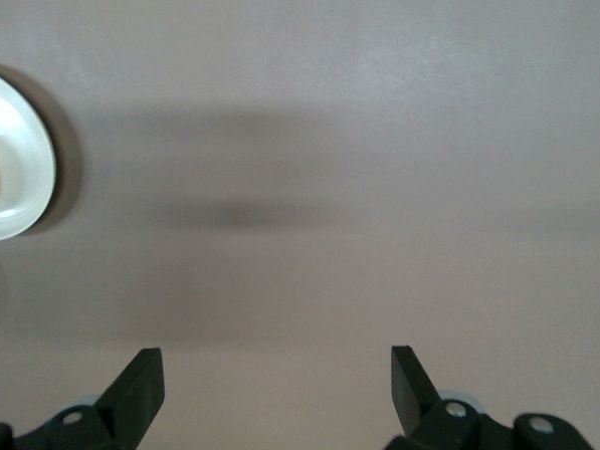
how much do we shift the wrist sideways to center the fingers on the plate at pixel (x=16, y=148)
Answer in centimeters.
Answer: 30.2 cm to the left
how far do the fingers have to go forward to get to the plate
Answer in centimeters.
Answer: 27.5 cm
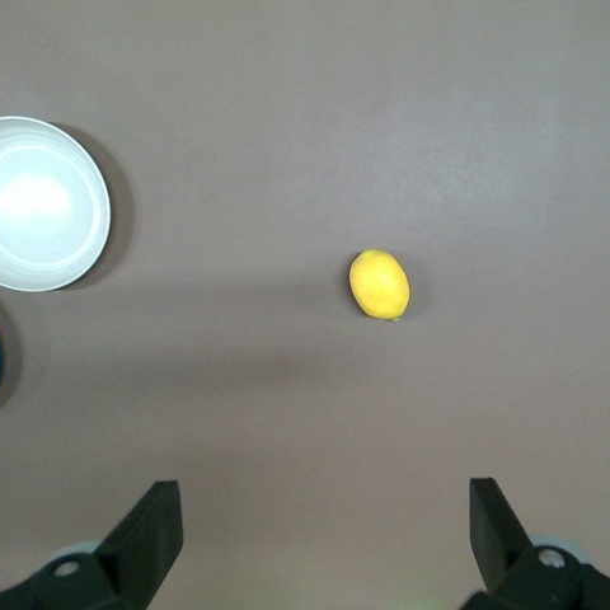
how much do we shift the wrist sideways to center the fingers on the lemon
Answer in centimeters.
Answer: 3.7 cm to the right
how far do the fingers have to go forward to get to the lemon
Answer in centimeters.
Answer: 38.5 cm
